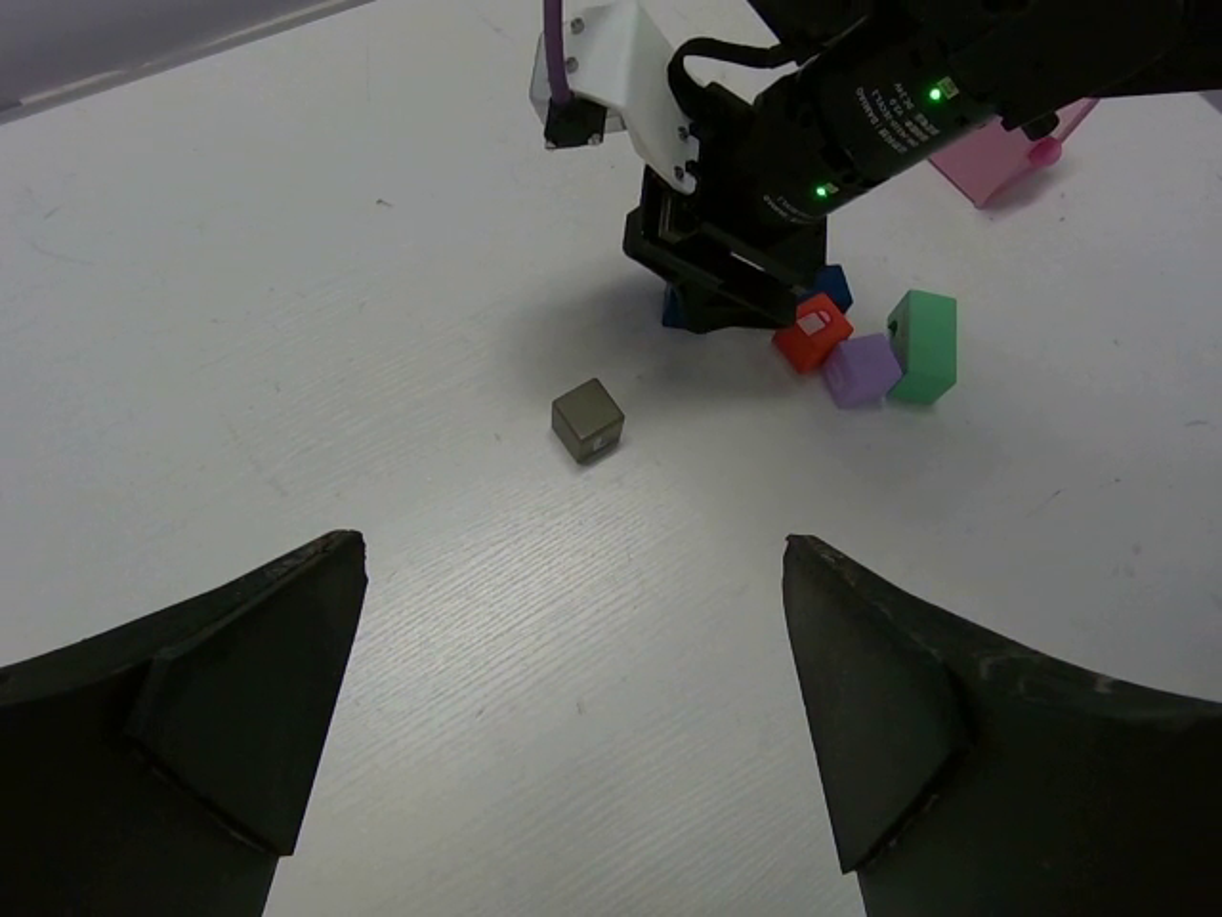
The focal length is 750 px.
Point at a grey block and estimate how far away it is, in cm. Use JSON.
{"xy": [589, 419], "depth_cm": 39.5}
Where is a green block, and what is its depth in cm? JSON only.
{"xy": [923, 344], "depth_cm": 43.1}
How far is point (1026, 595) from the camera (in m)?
0.41
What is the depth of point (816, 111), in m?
0.28
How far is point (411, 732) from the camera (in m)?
0.36
